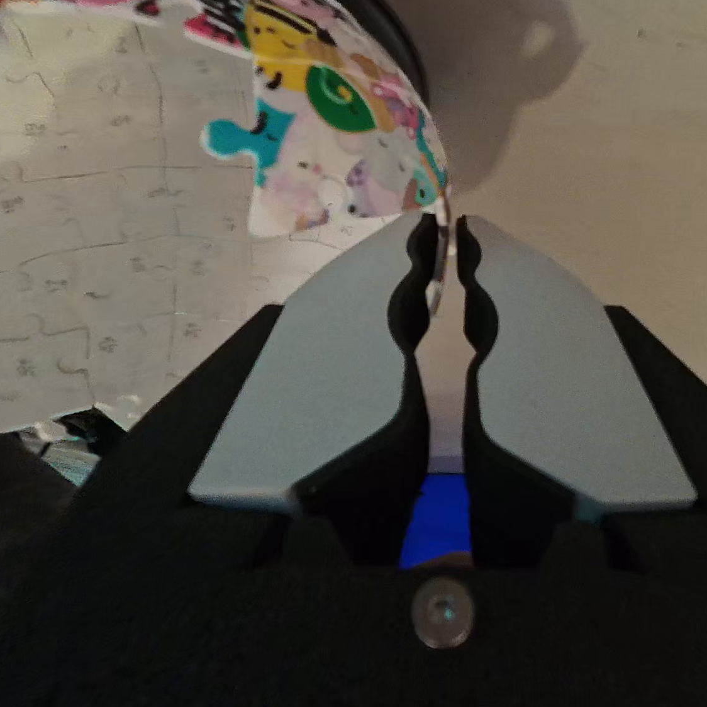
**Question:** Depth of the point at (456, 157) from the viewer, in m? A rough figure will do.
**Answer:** 0.17 meters

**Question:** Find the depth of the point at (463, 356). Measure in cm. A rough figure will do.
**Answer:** 29 centimeters

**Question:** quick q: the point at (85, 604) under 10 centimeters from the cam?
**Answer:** Yes

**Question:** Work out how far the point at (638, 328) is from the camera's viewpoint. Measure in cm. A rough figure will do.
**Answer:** 8 centimeters

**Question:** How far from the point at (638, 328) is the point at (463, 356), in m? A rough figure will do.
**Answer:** 0.21 meters

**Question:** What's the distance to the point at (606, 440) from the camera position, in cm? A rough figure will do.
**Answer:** 7 centimeters

